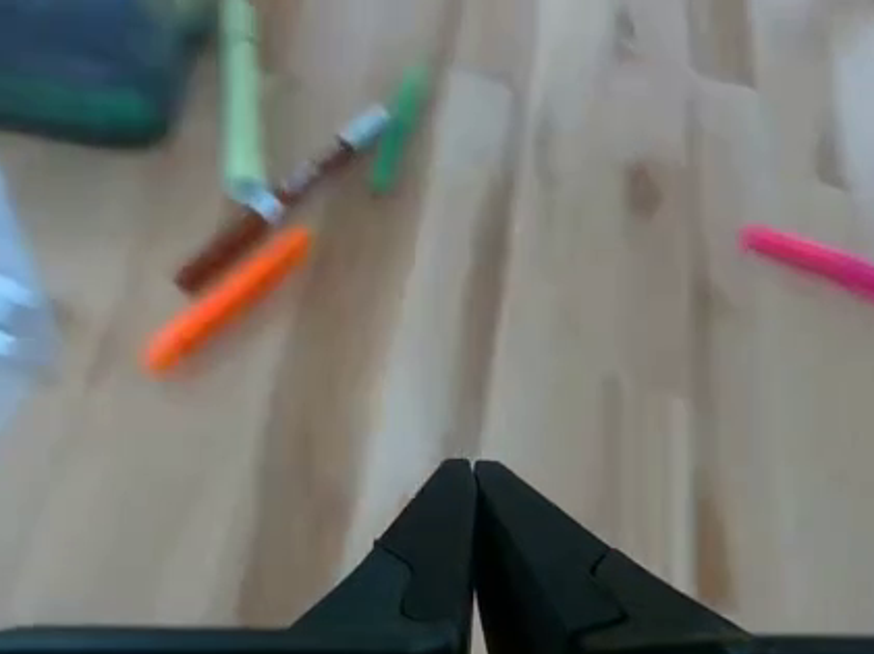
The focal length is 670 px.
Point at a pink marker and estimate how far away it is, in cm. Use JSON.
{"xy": [868, 279], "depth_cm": 32.8}
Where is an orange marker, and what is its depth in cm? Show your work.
Location: (270, 266)
Endpoints: (145, 365), (310, 233)
Size in pixels = √((310 − 145)² + (365 − 233)²) = 211 px
Physical size ≈ 9.0 cm
Depth = focal length × physical size / size in pixels = 670 × 9.0 / 211 = 28.6 cm
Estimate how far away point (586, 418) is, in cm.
28.1
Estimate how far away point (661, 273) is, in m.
0.319
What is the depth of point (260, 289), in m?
0.285
